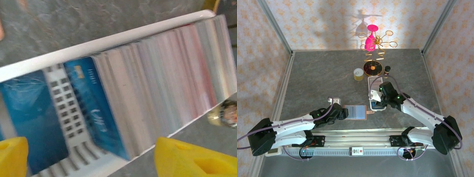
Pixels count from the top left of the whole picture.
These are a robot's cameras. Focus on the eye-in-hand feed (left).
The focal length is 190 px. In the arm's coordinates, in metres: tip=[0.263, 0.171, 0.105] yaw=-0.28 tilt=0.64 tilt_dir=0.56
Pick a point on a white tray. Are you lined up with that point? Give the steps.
White tray: at (94, 47)
Spot straight below the gripper: (48, 114)
Gap right in the image ≈ 0.027 m
Gap up in the image ≈ 0.056 m
Image right, in the arm's axes = (cos(yaw), sin(yaw)) = (cos(-0.28), sin(-0.28)) = (0.961, -0.276)
Image up, in the arm's axes = (-sin(yaw), cos(yaw)) = (0.276, 0.961)
Move = gap right · image right + gap up · image up = 0.027 · (0.961, -0.276) + 0.056 · (0.276, 0.961) = (0.041, 0.046) m
New position = tip + move = (0.263, 0.171) + (0.041, 0.046) = (0.304, 0.217) m
Distance to move = √(0.041² + 0.046²) = 0.062 m
Lined up (within 0.02 m)? 0.062 ≥ 0.02, so no
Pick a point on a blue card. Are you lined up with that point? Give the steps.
Blue card: at (90, 101)
Spot straight below the gripper: (48, 114)
Gap right in the image ≈ 0.028 m
Gap up in the image ≈ 0.012 m
Image right, in the arm's axes = (cos(yaw), sin(yaw)) = (cos(-0.28), sin(-0.28)) = (0.961, -0.276)
Image up, in the arm's axes = (-sin(yaw), cos(yaw)) = (0.276, 0.961)
Move = gap right · image right + gap up · image up = 0.028 · (0.961, -0.276) + 0.012 · (0.276, 0.961) = (0.030, 0.004) m
New position = tip + move = (0.263, 0.171) + (0.030, 0.004) = (0.293, 0.175) m
Distance to move = √(0.030² + 0.004²) = 0.030 m
Lined up (within 0.02 m)? 0.030 ≥ 0.02, so no
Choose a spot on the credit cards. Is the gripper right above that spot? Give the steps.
Credit cards: at (163, 85)
Spot straight below the gripper: (48, 114)
Gap right in the image ≈ 0.082 m
Gap up in the image ≈ 0.026 m
Image right, in the arm's axes = (cos(yaw), sin(yaw)) = (cos(-0.28), sin(-0.28)) = (0.961, -0.276)
Image up, in the arm's axes = (-sin(yaw), cos(yaw)) = (0.276, 0.961)
Move = gap right · image right + gap up · image up = 0.082 · (0.961, -0.276) + 0.026 · (0.276, 0.961) = (0.086, 0.002) m
New position = tip + move = (0.263, 0.171) + (0.086, 0.002) = (0.349, 0.173) m
Distance to move = √(0.086² + 0.002²) = 0.086 m
Lined up (within 0.02 m)? 0.086 ≥ 0.02, so no
